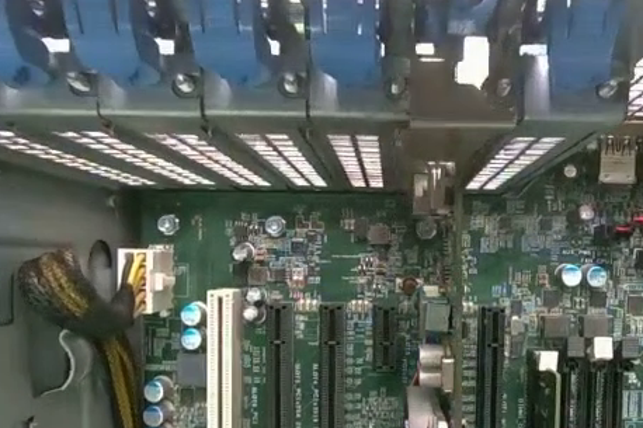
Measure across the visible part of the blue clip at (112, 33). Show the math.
True size ≈ 1.3 cm
Edges: (72, 44), (150, 24)
Size in the image = √((150 − 72)² + (44 − 24)²) = 81 px
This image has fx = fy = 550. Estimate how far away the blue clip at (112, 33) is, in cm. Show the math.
Distance = focal length × true size ÷ size in the image = 550 × 1.3 ÷ 81 = 8.8 cm
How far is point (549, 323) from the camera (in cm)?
21.1
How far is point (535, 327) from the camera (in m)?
0.216
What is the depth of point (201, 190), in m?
0.212
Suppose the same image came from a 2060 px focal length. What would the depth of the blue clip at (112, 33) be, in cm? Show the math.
Distance = focal length × true size ÷ size in the image = 2060 × 1.3 ÷ 81 = 33.1 cm
